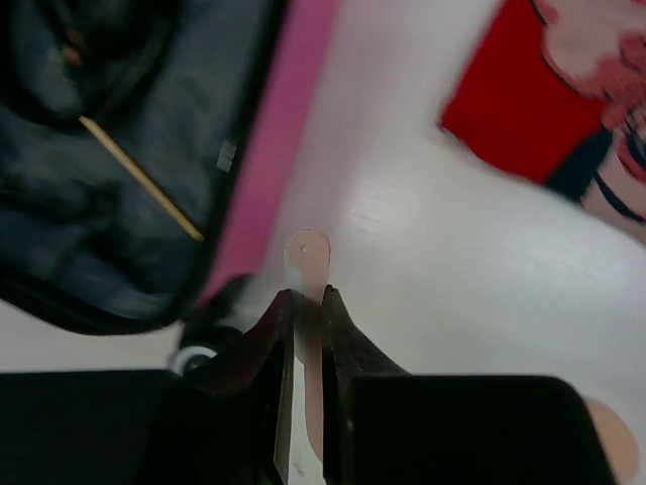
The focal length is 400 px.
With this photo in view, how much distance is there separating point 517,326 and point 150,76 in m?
0.335

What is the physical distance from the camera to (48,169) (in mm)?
340

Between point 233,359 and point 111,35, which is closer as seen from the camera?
point 233,359

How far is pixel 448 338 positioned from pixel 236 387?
0.801 ft

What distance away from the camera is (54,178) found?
33.8 cm

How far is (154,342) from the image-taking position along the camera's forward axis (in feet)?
1.119

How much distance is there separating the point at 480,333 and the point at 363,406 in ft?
0.861

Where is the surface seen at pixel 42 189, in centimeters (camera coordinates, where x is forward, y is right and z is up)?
(33.7, -24.1, 4.8)

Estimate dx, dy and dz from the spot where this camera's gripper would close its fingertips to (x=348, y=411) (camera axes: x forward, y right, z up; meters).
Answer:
(-0.103, 0.008, 0.000)

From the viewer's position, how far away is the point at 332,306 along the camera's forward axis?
0.402 feet

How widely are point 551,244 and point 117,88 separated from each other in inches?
13.84

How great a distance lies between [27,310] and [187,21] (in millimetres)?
238

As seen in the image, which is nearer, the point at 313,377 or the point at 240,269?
the point at 313,377

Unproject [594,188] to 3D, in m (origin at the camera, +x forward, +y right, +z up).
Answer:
(0.248, 0.169, 0.036)

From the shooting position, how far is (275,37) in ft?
0.783

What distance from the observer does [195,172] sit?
31.1 centimetres

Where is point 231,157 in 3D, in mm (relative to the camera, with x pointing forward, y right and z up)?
(235, -55, 52)

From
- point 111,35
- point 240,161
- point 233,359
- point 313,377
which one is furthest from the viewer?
point 111,35

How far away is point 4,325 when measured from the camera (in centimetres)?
38.3

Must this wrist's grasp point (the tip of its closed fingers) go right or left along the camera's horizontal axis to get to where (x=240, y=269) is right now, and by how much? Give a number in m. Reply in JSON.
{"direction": "left", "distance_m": 0.053}

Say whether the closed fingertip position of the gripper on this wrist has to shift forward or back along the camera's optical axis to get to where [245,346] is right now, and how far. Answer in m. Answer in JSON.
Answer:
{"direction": "back", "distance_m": 0.058}

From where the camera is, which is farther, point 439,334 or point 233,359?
point 439,334

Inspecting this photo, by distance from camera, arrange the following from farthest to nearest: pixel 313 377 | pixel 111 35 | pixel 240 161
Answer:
pixel 111 35
pixel 240 161
pixel 313 377

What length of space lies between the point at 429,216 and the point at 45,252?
0.274 meters

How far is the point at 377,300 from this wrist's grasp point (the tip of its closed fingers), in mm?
152

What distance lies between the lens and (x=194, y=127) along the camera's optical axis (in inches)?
12.25

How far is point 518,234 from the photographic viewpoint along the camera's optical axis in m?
0.269
